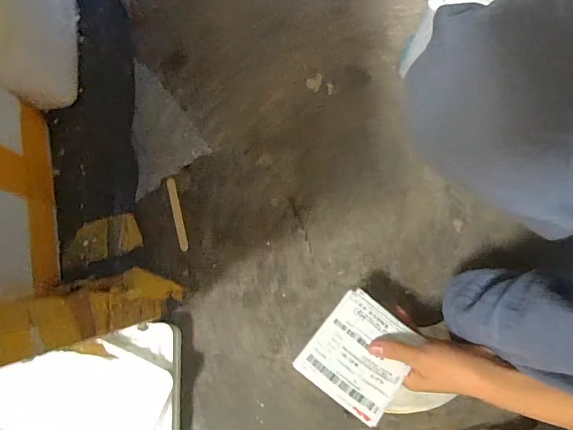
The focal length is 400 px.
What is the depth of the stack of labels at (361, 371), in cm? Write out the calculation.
Opposite edges: (319, 327), (398, 389)
Real span ≈ 11.4 cm
Span in pixels = √((398 - 319)² + (389 - 327)²) = 100 px
Distance = focal length × real span / span in pixels = 400 × 11.4 / 100 = 45.6 cm
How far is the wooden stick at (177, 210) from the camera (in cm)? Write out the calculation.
Opposite edges: (169, 177), (185, 251)
Real span ≈ 11.4 cm
Span in pixels = √((185 - 169)² + (251 - 177)²) = 76 px
Distance = focal length × real span / span in pixels = 400 × 11.4 / 76 = 60.0 cm
